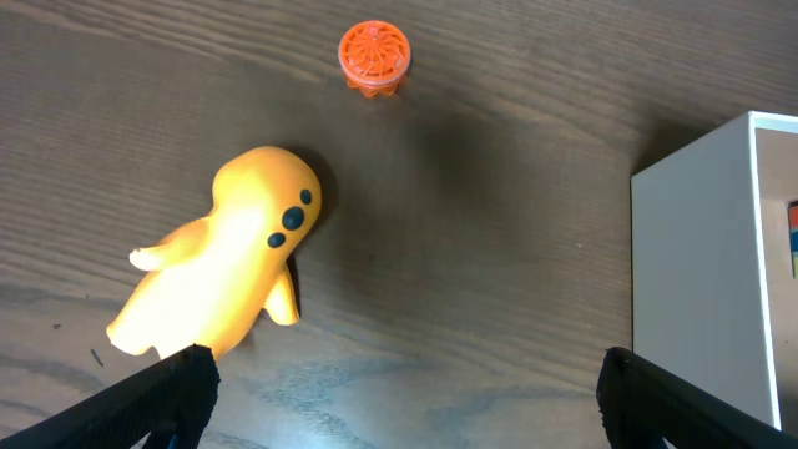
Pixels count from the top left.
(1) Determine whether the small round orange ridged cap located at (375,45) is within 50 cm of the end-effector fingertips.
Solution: Yes
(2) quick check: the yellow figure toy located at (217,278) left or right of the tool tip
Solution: Left
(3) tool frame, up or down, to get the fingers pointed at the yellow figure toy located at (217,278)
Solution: Down
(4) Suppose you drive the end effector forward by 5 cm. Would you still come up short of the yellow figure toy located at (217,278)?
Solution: Yes
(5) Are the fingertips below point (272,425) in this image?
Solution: No
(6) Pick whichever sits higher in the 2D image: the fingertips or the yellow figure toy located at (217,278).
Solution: The yellow figure toy located at (217,278)
